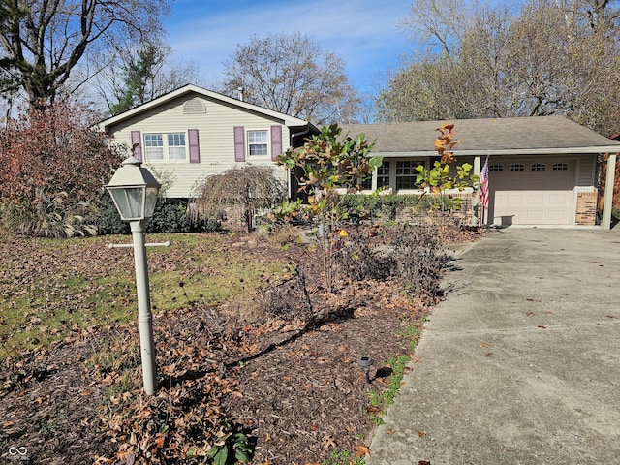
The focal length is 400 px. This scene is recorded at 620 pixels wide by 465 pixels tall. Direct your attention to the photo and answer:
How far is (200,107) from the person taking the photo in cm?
1556

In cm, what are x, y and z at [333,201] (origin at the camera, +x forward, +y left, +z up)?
(604, -36, 47)

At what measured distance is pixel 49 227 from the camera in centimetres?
1220

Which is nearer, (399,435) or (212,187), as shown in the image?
(399,435)

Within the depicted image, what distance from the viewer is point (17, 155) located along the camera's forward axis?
12148 mm

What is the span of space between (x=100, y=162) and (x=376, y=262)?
11.0 meters

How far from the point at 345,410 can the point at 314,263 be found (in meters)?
4.94

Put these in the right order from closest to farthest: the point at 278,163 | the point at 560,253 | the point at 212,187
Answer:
the point at 278,163 < the point at 560,253 < the point at 212,187

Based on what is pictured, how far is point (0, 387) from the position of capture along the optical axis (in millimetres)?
3438

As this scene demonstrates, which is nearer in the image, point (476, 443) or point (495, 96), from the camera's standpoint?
point (476, 443)

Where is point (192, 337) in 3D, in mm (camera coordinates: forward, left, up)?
(4398, 1285, -1148)

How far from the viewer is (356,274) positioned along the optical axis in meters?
6.55

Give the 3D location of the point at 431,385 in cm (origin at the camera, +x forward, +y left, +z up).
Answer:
(356, -107, -135)

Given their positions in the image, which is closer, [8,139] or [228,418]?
[228,418]

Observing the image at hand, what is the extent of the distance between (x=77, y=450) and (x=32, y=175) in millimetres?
12311

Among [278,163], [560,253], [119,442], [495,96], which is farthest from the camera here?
[495,96]

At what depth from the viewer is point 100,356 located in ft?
12.7

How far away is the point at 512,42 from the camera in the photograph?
69.1 feet

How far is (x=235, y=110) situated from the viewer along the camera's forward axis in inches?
611

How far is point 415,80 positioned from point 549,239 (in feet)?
55.7

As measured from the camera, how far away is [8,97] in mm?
19609

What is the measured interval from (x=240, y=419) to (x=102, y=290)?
4.71 m

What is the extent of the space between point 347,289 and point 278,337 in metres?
1.94
